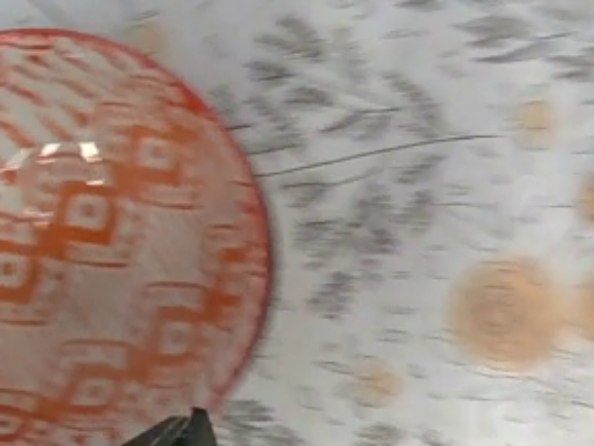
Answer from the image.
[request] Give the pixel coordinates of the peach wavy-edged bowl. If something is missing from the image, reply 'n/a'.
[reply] n/a
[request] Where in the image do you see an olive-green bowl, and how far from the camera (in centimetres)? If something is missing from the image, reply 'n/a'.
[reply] n/a
